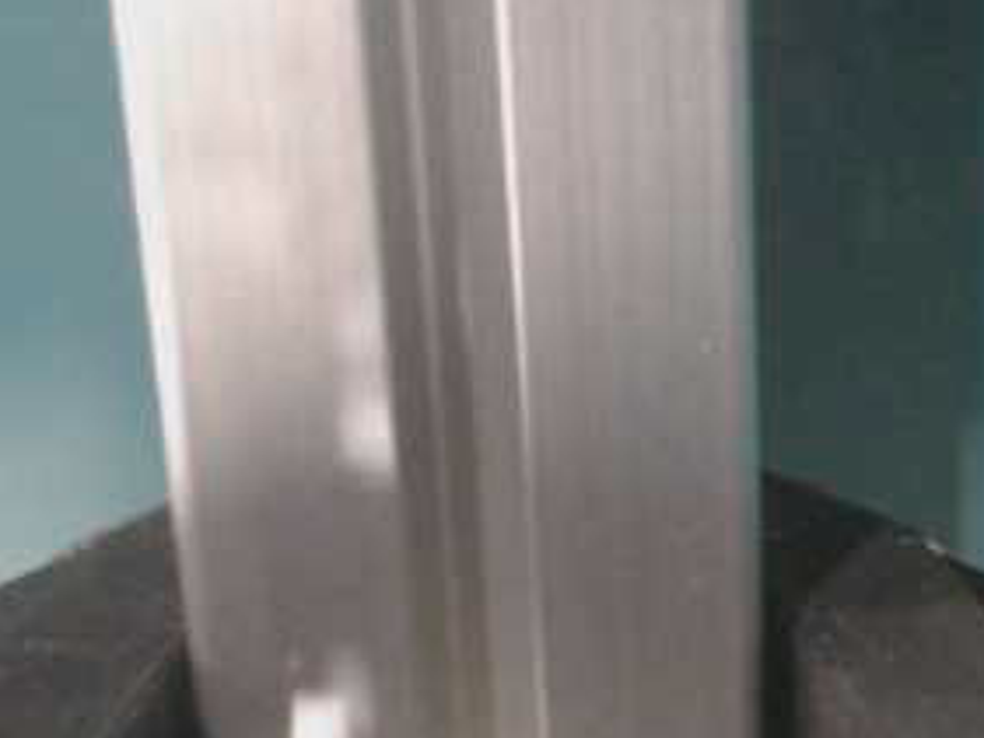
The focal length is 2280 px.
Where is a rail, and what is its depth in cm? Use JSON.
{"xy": [432, 246], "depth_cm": 11.1}
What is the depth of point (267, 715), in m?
0.12
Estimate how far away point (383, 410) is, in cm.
11.1
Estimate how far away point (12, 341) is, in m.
0.17
